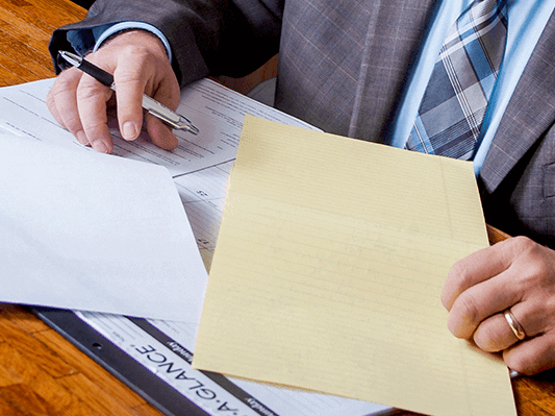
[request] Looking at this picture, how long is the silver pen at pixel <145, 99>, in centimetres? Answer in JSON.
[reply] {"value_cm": 13.3}
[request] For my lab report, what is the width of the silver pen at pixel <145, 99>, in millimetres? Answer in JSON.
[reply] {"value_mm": 11}
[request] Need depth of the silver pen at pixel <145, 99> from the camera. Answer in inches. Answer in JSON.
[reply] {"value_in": 33.3}
